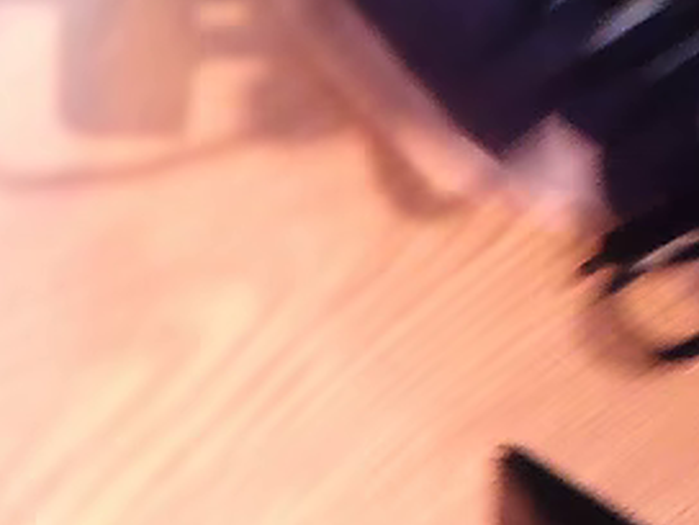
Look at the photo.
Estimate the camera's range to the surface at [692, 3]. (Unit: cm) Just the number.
23.9
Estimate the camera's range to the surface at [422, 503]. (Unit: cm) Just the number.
30.4
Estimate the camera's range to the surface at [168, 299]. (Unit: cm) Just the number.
29.9
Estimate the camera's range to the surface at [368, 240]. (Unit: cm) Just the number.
30.2
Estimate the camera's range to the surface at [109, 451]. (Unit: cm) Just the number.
29.8
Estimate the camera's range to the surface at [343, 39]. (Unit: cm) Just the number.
29.9
